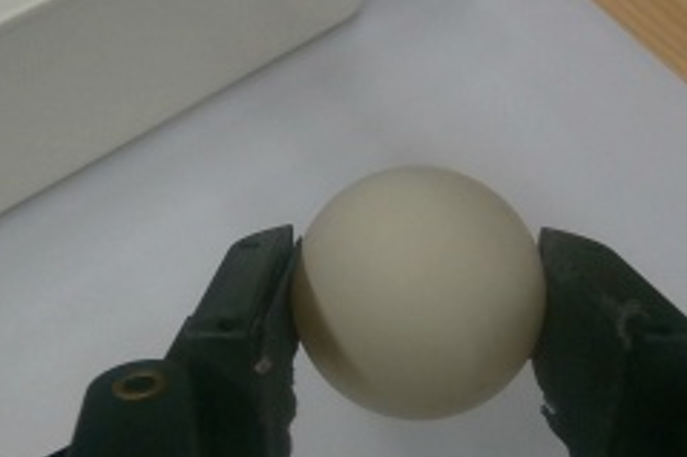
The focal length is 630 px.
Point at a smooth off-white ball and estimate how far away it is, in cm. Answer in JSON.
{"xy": [418, 274], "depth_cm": 9.0}
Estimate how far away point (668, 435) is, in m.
0.07
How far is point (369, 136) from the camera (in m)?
0.29
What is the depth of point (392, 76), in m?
0.30
